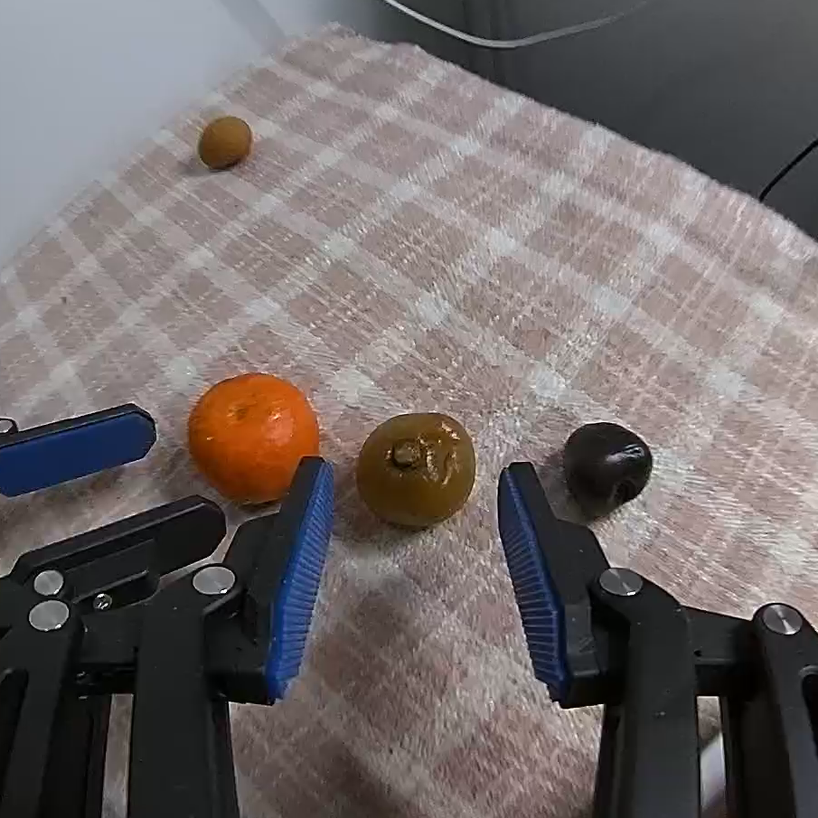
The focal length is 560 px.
(1) Switching this landscape shot to portrait by rotating it 90 degrees to the left, is the orange at (252,427) above or below the wrinkled olive-brown fruit at (418,459)?
Solution: below
(2) If the picture were rotated 90 degrees clockwise, would the orange at (252,427) appear below or above the wrinkled olive-brown fruit at (418,459)?
Solution: above
